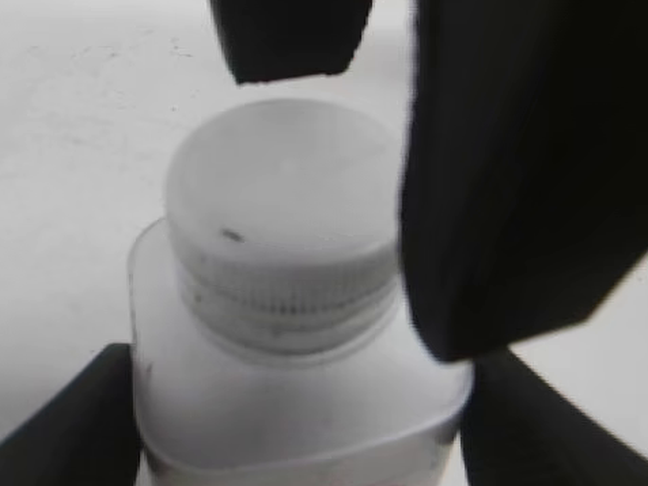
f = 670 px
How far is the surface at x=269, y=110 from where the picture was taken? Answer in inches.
It's 4.4 inches away.
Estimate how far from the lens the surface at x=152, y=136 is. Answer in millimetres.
Somewhere near 291 millimetres.
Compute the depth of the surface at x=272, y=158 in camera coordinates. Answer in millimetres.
104 millimetres.
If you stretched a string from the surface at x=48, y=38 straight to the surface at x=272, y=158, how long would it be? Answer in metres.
It's about 0.289 metres.
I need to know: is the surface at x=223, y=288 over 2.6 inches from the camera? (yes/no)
yes
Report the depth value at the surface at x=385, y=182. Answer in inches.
4.0 inches.
